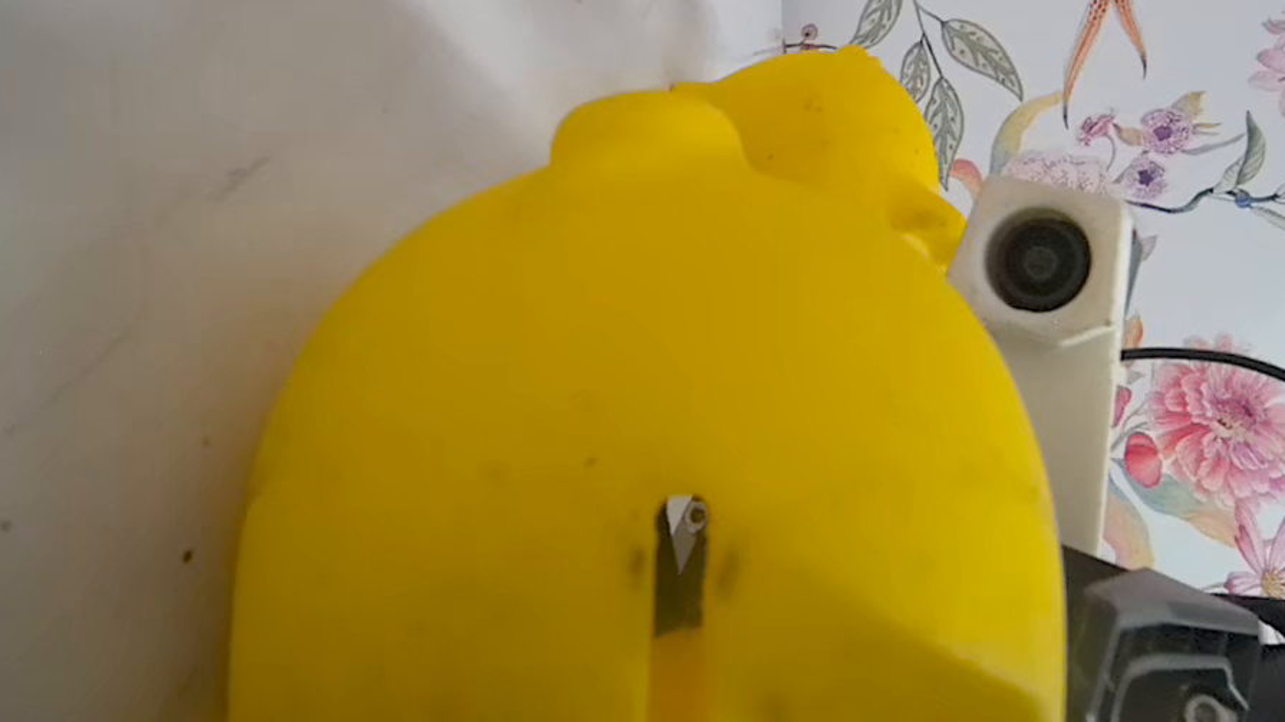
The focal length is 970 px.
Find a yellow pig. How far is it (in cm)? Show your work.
Location: (626, 471)
Endpoints: (231, 597), (1061, 597)
Apparent size = 1061 - 231 = 830 px
Actual size ≈ 7.4 cm
Depth = focal length × actual size / apparent size = 970 × 7.4 / 830 = 8.6 cm
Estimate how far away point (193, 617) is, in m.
0.116
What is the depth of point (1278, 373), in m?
0.747
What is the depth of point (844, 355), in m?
0.089
